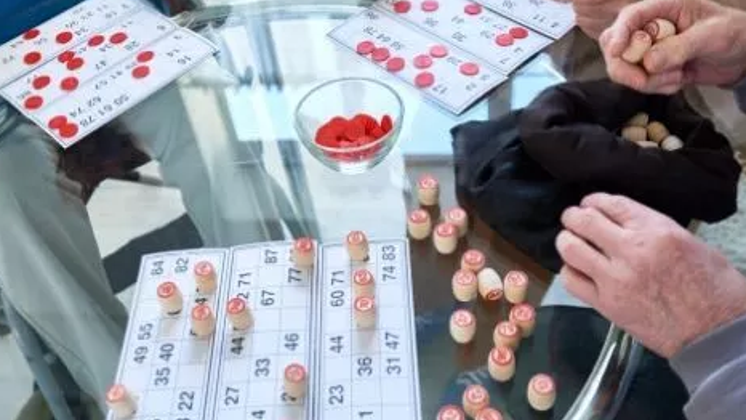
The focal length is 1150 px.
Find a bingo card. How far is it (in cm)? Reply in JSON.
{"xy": [90, 63], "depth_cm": 123.4}
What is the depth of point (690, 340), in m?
0.908
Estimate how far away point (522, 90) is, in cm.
119.2
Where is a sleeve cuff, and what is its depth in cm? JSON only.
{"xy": [724, 348], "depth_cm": 89.5}
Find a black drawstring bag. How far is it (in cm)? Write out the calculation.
Pixel: (589, 161)
Endpoints: (455, 167), (733, 154)
Apparent size = sqrt((733 - 455)**2 + (167 - 154)**2) = 278 px
True size ~ 26.6 cm
Depth = focal length * true size / apparent size = 1150 * 26.6 / 278 = 110.0 cm
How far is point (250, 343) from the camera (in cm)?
99.9
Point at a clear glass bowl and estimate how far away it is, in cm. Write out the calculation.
Pixel: (346, 111)
Endpoints: (295, 130), (402, 116)
Apparent size = sqrt((402 - 295)**2 + (130 - 116)**2) = 108 px
True size ~ 11.4 cm
Depth = focal length * true size / apparent size = 1150 * 11.4 / 108 = 121.4 cm
